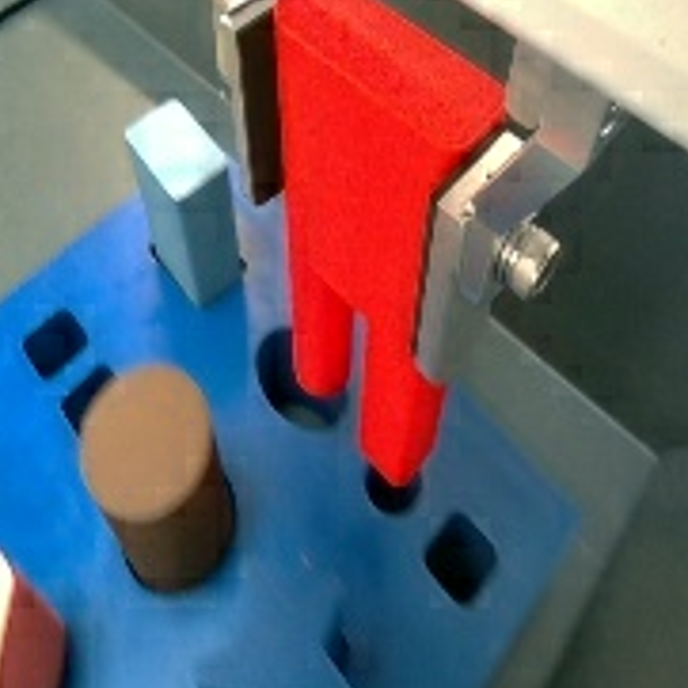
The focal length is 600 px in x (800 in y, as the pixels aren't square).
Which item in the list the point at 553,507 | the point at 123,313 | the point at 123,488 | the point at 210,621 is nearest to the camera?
the point at 123,488

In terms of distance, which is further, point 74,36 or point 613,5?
point 74,36

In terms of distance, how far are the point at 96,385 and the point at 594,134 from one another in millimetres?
221

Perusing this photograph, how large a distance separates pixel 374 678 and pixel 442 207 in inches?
5.42

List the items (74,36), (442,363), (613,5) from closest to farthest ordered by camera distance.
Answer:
(613,5)
(442,363)
(74,36)

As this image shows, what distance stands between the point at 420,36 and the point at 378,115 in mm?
18

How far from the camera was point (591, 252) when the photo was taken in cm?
28.0

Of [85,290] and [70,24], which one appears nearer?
[85,290]

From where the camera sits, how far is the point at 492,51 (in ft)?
0.88

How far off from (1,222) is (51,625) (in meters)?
0.24

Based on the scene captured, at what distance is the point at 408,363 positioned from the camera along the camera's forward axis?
146 millimetres

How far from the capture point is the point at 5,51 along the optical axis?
0.43 metres

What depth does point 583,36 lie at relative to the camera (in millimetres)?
72

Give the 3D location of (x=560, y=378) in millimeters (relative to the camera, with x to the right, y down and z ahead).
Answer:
(113, 14, 311)

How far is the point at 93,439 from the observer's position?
17.8 centimetres

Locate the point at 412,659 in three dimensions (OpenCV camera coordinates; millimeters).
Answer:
(23, 81, 200)

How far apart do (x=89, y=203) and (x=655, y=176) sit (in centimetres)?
30.8

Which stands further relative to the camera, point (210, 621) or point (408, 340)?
point (210, 621)

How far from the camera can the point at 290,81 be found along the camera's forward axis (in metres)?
0.13

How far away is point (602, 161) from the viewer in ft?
0.85

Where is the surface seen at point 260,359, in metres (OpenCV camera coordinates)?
(-0.037, 0.005, 0.260)

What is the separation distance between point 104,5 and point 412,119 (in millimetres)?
426

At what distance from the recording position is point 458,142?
108mm
